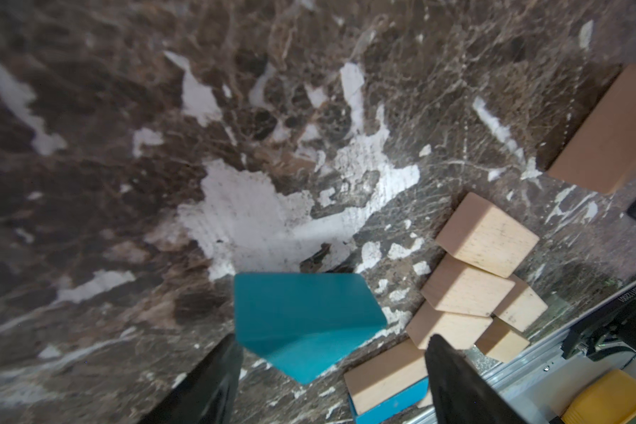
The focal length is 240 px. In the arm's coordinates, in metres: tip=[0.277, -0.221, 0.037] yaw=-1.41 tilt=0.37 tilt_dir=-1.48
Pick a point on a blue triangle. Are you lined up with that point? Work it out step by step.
Blue triangle: at (306, 314)
Going straight down, the gripper lands at: (333, 348)
Offset right in the image ≈ -0.010 m
Offset up in the image ≈ 0.019 m
Image right, in the arm's axes = (cos(yaw), sin(yaw)) = (cos(-1.41), sin(-1.41)) = (0.160, -0.987)
Image up, in the arm's axes = (-sin(yaw), cos(yaw)) = (0.987, 0.160)
Move = offset right * image right + offset up * image up = -0.010 * (0.160, -0.987) + 0.019 * (0.987, 0.160) = (0.017, 0.013) m
Goal = tip + move = (0.277, -0.221) + (0.017, 0.013) = (0.294, -0.208) m
Distance to move = sqrt(0.017^2 + 0.013^2) = 0.021 m
Lined up (within 0.02 m)? 0.021 >= 0.02, so no
